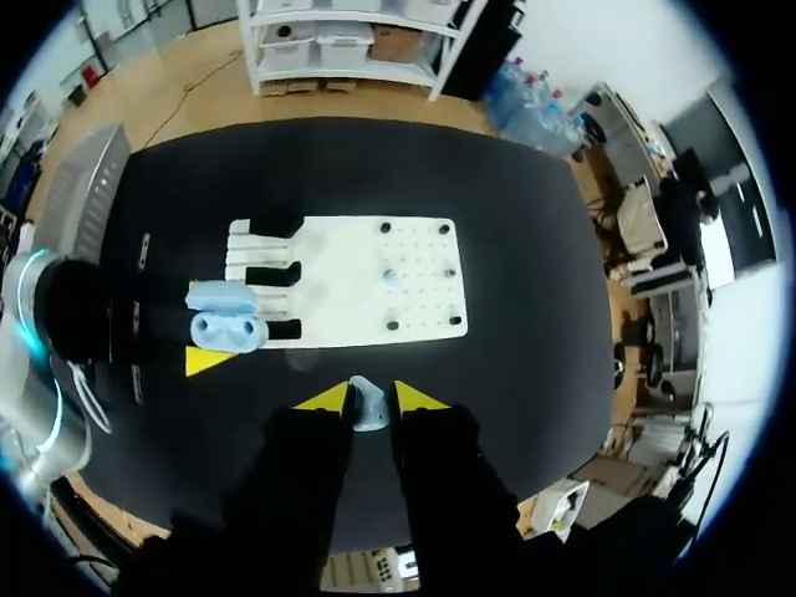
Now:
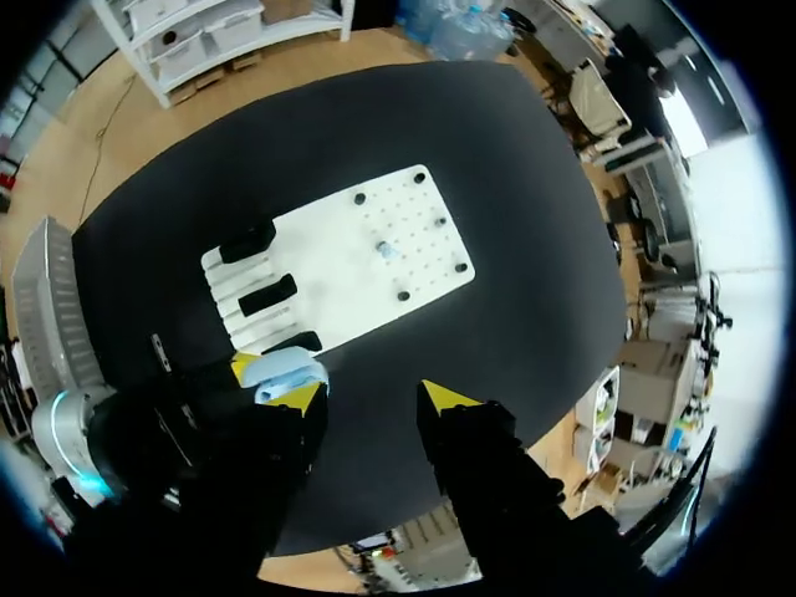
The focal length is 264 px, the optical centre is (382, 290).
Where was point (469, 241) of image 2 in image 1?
[471, 301]
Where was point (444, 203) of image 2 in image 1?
[459, 259]
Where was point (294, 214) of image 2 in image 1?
[324, 219]
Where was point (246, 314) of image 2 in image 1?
[248, 283]
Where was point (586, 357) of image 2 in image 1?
[558, 449]
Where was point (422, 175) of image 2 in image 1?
[447, 228]
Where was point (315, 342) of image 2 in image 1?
[296, 331]
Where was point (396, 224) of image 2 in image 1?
[408, 261]
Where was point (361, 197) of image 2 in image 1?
[387, 226]
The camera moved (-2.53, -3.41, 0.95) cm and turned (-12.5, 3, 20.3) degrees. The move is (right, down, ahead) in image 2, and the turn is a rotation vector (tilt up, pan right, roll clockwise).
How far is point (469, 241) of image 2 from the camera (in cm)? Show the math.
Match in image 1: (471, 301)
Lens distortion: small
Corrected for the turn = (471, 301) rotated by (12.5, -3, -20.3) degrees = (446, 215)
Disparity in y = 215 − 241 = -26 px
Pixels from centre = 215 − 290 = -75 px
Depth = (focal length × move down − pixels from centre × move ahead) ÷ disparity = (264 × (-3.41) − (-75) × 0.95) ÷ (-26) = (-900.24 − (-71.25)) ÷ (-26) = -828.99 ÷ (-26) = 31.9 cm
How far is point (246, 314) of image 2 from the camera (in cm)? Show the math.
Match in image 1: (248, 283)
Lens distortion: too large to triangulate
Estimated depth ≈ 23.9 cm
